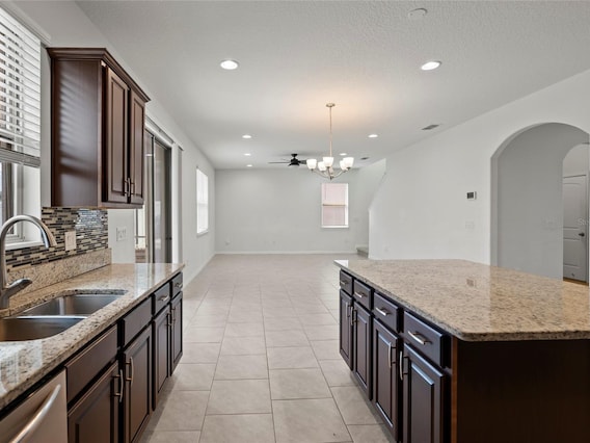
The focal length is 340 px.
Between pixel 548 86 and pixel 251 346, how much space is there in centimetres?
428

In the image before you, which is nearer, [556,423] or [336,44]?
[556,423]

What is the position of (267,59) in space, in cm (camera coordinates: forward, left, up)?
(305, 25, 145)

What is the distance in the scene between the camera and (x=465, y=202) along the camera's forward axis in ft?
17.6

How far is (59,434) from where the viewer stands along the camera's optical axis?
0.99 metres

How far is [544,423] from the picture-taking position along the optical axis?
1.31 metres

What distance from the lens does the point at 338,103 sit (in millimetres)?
4328

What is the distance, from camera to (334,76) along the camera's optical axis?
348cm

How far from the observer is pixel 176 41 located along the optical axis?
268 cm

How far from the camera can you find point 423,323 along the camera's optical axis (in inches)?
57.8

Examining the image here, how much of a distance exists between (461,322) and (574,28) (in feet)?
9.20

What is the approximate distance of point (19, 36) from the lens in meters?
1.71

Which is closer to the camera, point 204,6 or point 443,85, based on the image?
point 204,6

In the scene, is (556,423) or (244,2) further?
(244,2)

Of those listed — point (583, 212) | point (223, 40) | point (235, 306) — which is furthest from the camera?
point (583, 212)

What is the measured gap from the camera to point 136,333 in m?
1.67

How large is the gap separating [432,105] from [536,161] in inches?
74.8

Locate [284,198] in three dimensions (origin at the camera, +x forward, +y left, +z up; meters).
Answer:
(10.76, 0.36, 0.74)

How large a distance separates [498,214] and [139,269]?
4.70 metres

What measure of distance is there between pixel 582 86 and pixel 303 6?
3117 mm

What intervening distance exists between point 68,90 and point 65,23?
56 centimetres

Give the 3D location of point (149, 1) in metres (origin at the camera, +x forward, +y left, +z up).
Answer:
(2.18, 0.95, 1.43)

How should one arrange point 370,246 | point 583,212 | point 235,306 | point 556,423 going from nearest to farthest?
point 556,423 → point 235,306 → point 583,212 → point 370,246
